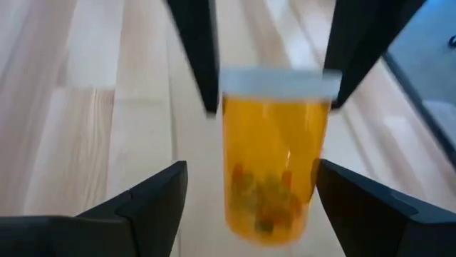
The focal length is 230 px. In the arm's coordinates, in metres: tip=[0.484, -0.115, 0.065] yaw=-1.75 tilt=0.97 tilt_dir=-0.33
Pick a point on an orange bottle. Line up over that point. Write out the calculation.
Orange bottle: pixel (278, 99)
Going straight down, the gripper lands at: (251, 171)
Offset right in the picture ≈ -0.007 m, ignoring height (the point only appears right of the landing spot because of the viewpoint)
Offset up in the picture ≈ 0.000 m
Picture right, in the arm's axes = (cos(yaw), sin(yaw)) = (cos(-1.75), sin(-1.75)) = (-0.178, -0.984)
Picture up, in the arm's axes = (-sin(yaw), cos(yaw)) = (0.984, -0.178)
Move = offset right × picture right + offset up × picture up = -0.007 × (-0.178, -0.984) + 0.000 × (0.984, -0.178) = (0.001, 0.007) m
Goal = tip + move = (0.484, -0.115) + (0.001, 0.007) = (0.485, -0.108) m
Distance to move = √(0.001² + 0.007²) = 0.007 m
Lined up before moving (within 0.02 m)? 0.007 < 0.02, so yes
